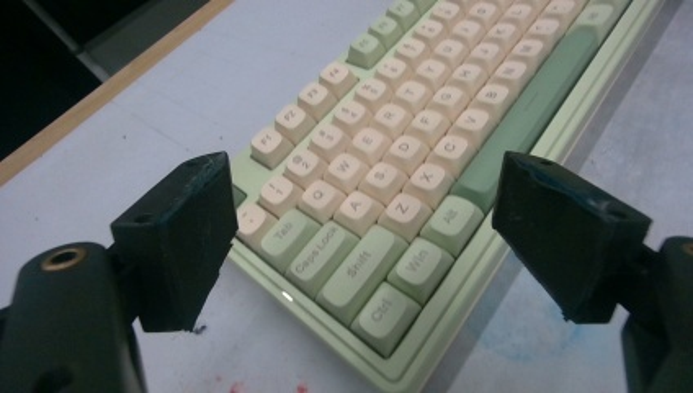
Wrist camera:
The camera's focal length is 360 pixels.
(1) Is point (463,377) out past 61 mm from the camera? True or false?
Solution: true
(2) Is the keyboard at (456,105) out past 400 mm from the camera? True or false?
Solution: false
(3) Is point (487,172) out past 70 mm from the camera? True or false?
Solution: true
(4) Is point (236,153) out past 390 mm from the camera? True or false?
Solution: false
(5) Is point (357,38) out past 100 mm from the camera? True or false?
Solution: true
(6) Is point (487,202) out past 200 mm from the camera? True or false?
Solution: false
